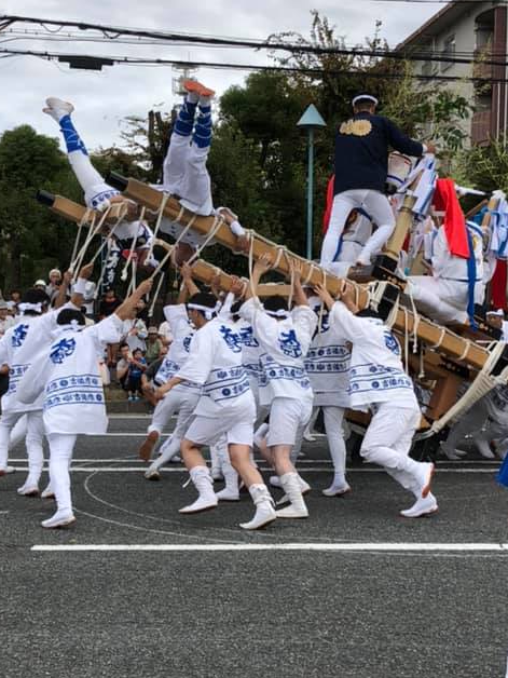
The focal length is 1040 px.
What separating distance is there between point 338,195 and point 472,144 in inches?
1092

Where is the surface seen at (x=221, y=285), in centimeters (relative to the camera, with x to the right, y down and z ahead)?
(-31, -50, 984)

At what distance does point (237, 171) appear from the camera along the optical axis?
88.8 feet

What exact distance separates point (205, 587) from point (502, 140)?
30.4m

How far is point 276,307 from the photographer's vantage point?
8.86 metres

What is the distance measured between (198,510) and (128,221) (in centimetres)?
277

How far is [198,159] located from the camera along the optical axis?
9002 mm

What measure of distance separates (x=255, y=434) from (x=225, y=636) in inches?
188

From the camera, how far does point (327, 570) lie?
6.48 meters

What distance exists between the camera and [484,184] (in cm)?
3017

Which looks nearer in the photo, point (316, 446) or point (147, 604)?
point (147, 604)

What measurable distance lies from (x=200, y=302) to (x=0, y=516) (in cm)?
231

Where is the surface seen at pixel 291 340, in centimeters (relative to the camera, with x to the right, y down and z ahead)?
(32, 1, 870)

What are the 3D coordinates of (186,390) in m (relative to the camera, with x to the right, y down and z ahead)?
(-0.65, 0.49, 9.86)

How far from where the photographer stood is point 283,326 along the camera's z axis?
869 cm

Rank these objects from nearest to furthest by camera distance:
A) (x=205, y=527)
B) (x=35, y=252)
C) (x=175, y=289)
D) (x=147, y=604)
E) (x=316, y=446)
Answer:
(x=147, y=604) → (x=205, y=527) → (x=316, y=446) → (x=175, y=289) → (x=35, y=252)

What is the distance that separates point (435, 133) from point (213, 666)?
75.1 feet

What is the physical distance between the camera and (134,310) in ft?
26.4

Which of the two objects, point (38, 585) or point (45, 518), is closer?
point (38, 585)

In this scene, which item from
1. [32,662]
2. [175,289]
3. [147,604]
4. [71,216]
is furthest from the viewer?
[175,289]

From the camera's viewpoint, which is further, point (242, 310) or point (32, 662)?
point (242, 310)

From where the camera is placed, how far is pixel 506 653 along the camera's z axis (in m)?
4.87

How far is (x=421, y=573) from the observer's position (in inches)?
253
